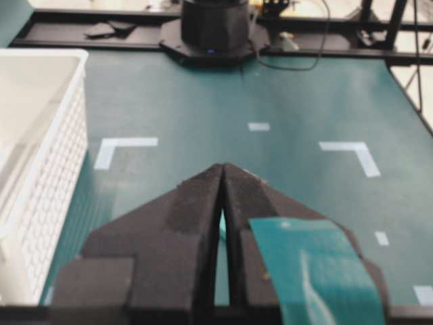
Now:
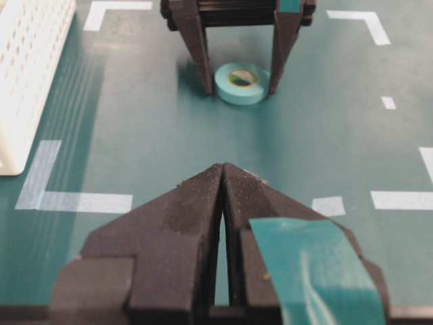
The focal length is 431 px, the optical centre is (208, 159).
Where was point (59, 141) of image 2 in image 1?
hidden
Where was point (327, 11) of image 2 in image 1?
[320, 143]
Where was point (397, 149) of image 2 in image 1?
[393, 288]
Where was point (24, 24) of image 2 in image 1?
[41, 184]
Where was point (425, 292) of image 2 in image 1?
out of view
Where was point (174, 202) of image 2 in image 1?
on the gripper
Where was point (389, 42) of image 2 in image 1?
[378, 173]
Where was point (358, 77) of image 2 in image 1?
[352, 211]
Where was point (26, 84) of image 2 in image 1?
[39, 237]
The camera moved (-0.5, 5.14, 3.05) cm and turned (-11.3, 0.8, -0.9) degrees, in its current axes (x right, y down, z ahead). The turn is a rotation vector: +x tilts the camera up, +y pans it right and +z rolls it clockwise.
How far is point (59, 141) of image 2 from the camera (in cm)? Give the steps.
Match in image 1: hidden, so can't triangulate
Depth by eye ~ 37.1 cm
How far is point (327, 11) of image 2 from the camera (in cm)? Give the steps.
Match in image 1: (320, 143)
Lens distortion: small
Without the rotation = (320, 143) rotated by (11.3, -0.8, 0.9) degrees = (317, 58)
Parallax in y = 58 - 11 = 47 px
Pixels from centre = 58 - 159 = -101 px
Depth = (focal length * move down - pixels from centre * move ahead) / parallax = (431 * 5.14 - (-101) * 3.05) / 47 = (2215.34 - (-308.05)) / 47 = 2523.39 / 47 = 53.7 cm
